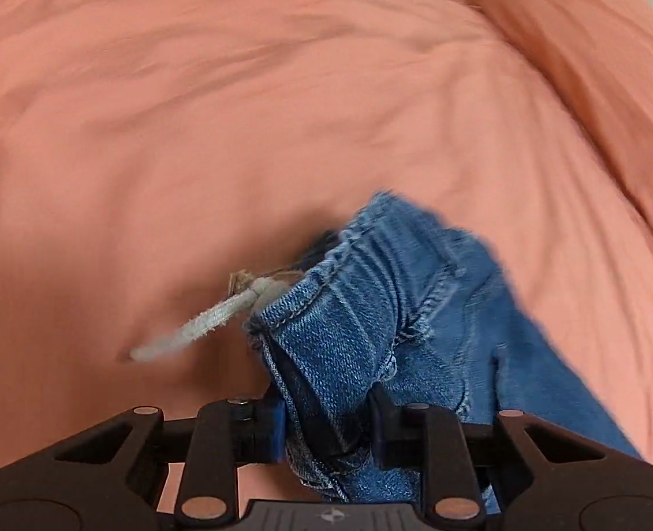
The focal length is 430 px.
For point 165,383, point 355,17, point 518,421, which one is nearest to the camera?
point 518,421

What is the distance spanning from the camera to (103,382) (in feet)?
0.565

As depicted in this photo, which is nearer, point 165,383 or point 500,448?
point 500,448

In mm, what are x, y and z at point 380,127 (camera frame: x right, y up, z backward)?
(43, 111, -328)

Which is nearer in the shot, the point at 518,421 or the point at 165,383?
the point at 518,421

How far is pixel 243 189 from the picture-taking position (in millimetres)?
236

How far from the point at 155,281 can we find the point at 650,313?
651 millimetres

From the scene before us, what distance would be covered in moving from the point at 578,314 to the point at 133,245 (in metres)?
0.405

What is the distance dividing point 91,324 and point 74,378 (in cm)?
2.7

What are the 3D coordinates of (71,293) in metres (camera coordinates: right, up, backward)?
(-0.118, -0.012, -0.173)

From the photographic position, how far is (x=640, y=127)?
56.6 cm

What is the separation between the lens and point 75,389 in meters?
0.165

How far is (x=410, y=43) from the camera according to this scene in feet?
1.369

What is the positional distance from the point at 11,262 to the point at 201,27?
0.684 ft

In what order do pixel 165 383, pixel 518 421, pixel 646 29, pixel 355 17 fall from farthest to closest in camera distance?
pixel 646 29 → pixel 355 17 → pixel 165 383 → pixel 518 421

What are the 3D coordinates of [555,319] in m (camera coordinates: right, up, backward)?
(0.214, -0.049, -0.358)

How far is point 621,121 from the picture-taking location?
1.890 ft

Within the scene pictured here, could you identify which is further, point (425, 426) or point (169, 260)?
point (169, 260)

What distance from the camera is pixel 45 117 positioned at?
0.188 metres

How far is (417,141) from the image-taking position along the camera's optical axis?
0.348m

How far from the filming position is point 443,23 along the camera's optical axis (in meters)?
0.490

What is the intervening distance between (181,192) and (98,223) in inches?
1.87

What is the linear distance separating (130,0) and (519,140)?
42.9cm
